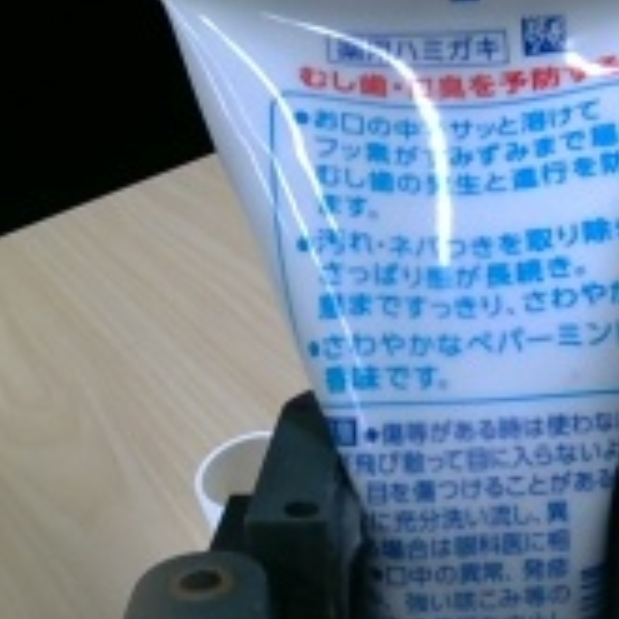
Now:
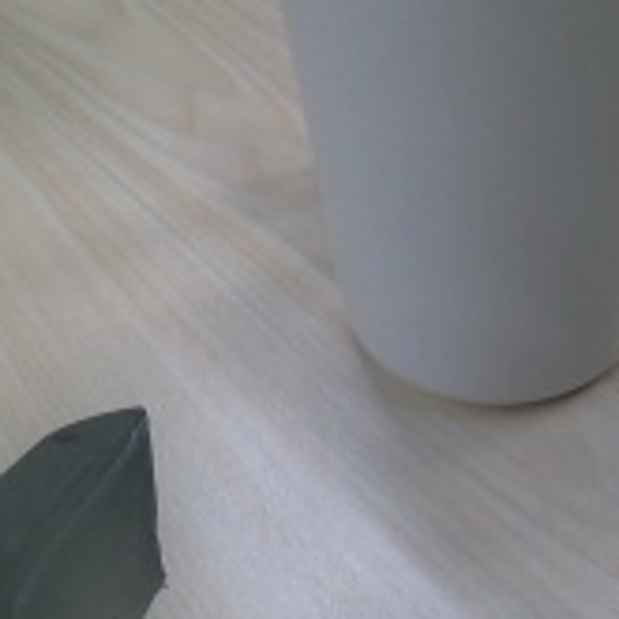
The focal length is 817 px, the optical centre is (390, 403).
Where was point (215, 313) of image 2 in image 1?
out of view
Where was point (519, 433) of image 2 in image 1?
out of view
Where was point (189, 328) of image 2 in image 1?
out of view
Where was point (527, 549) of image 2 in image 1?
out of view
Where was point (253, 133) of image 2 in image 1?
out of view
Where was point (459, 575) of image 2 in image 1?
out of view
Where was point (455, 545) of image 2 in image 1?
out of view
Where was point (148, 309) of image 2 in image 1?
out of view
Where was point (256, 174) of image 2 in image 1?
out of view
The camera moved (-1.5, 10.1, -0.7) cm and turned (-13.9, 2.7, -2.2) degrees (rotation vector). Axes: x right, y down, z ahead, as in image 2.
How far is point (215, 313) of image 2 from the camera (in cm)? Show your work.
In image 1: out of view, so can't triangulate
Estimated depth ≈ 20.3 cm
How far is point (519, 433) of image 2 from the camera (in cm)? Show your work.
In image 1: out of view, so can't triangulate
Estimated depth ≈ 17.2 cm
